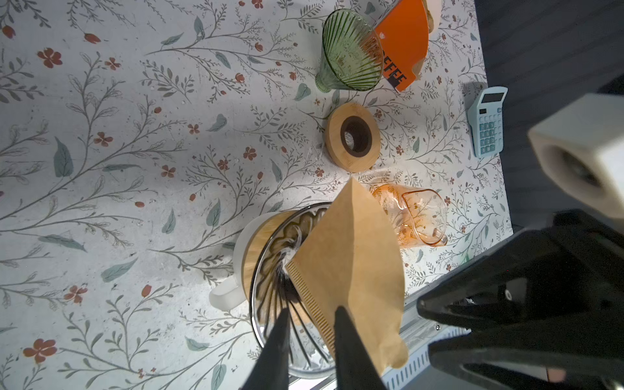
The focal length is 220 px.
- The spot at [542, 240]: more than 90 millimeters from the lens or not? (yes/no)
- yes
- distance camera the spot at [521, 158]
Answer in mm.
- 603 millimeters
- does the spot at [343, 330] sit further than 180 millimeters away from the lens
(yes/no)
- no
- What's the z-distance of the spot at [400, 137] from the camera (mm)?
- 416 millimeters
- From this vantage point, how far off is the spot at [465, 162] (mm)?
- 507 millimeters
